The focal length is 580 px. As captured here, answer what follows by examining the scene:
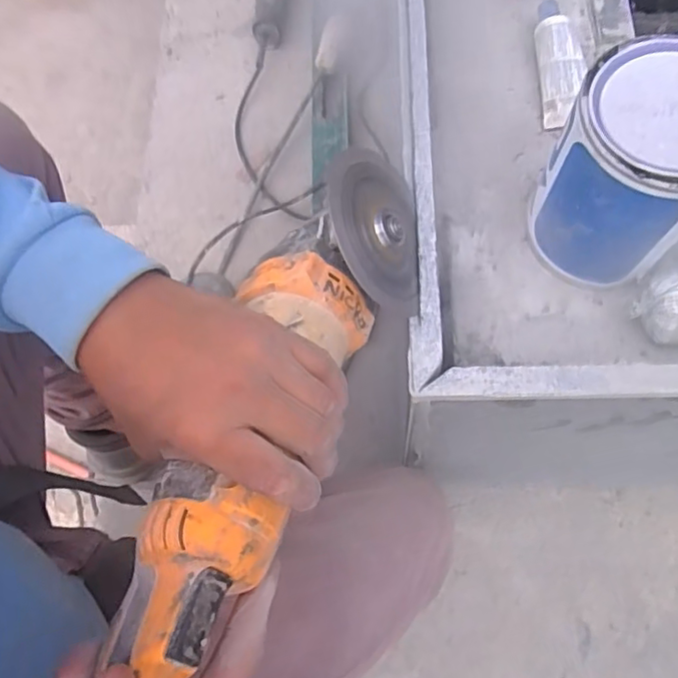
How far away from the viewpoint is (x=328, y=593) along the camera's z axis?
18.73 inches

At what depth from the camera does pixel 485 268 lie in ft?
1.389

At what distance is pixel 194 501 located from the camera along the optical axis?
25.5 centimetres

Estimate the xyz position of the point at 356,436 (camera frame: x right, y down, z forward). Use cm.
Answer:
(2.5, 13.9, 82.7)

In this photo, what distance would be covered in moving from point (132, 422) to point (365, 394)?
589 mm

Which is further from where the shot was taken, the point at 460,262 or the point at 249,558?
the point at 460,262

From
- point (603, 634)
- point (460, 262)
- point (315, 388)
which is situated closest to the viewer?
point (315, 388)

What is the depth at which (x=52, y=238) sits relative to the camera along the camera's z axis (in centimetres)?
27.6

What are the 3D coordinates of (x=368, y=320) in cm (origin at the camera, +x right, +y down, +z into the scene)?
(1.8, -1.1, 35.8)

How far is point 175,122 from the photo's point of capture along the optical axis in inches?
41.43

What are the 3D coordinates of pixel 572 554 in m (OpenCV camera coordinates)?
(0.297, 0.275, 0.714)

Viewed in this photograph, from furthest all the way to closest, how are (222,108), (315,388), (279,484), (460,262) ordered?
(222,108)
(460,262)
(315,388)
(279,484)

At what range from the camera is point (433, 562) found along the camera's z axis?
53.0 centimetres

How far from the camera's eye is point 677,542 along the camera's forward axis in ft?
2.326

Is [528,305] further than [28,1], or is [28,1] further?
[28,1]

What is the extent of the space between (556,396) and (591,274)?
104 millimetres

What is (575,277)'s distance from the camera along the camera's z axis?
40.8 cm

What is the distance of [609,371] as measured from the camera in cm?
34.5

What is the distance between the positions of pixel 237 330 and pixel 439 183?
0.817 feet

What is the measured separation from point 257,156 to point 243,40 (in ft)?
0.877

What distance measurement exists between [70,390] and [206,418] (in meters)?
0.413

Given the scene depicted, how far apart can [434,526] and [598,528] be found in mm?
310

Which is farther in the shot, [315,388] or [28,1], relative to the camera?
[28,1]
